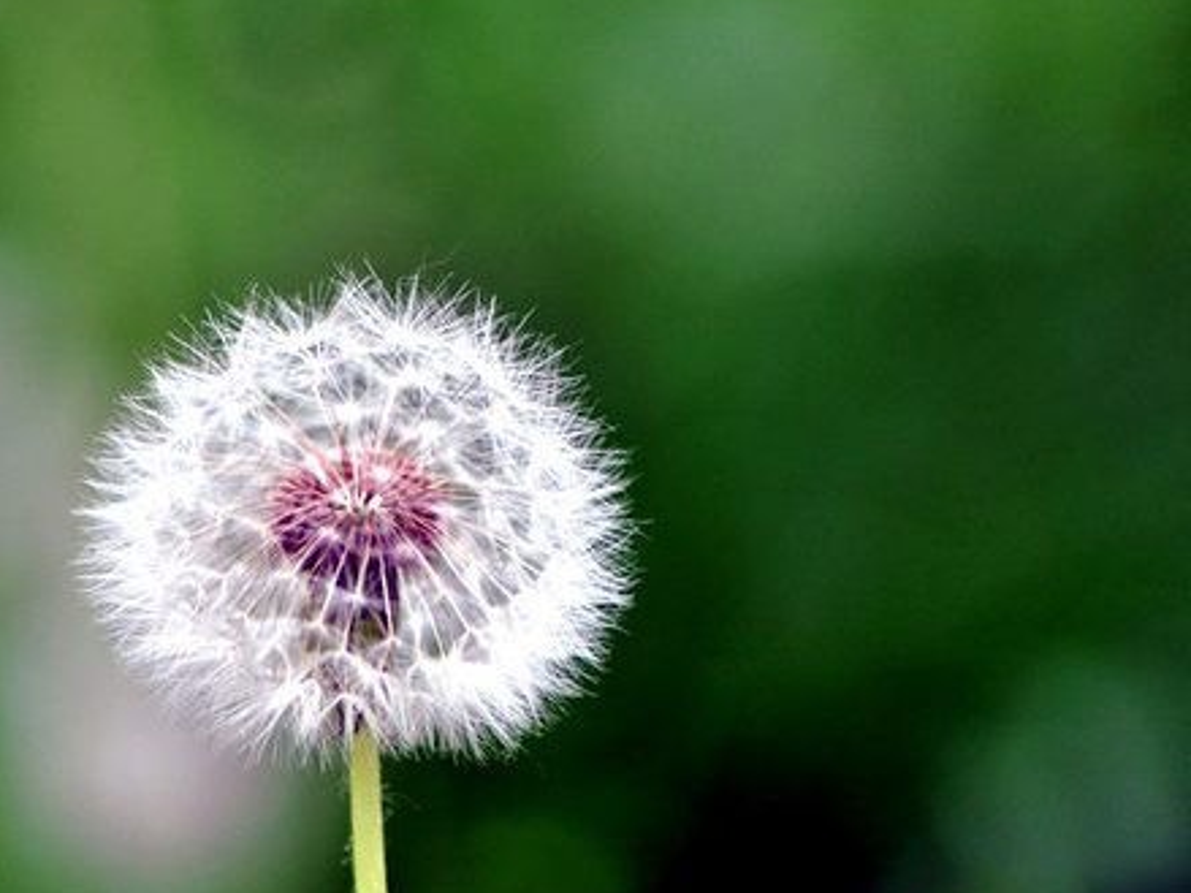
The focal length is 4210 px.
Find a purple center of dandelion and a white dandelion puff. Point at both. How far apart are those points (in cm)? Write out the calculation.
Purple center of dandelion: pixel (359, 527), depth: about 32.1 cm
White dandelion puff: pixel (359, 525), depth: about 32.2 cm
Offset in the image plane: about 0.0 cm
Depth offset = 32.2 - 32.1 = 0.1 cm
Total distance = sqrt(offset in the image plane^2 + depth offset^2) = sqrt(0.0^2 + 0.1^2) = 0.1 cm
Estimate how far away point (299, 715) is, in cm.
31.1
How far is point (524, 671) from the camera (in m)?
0.327
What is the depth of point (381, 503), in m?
0.324
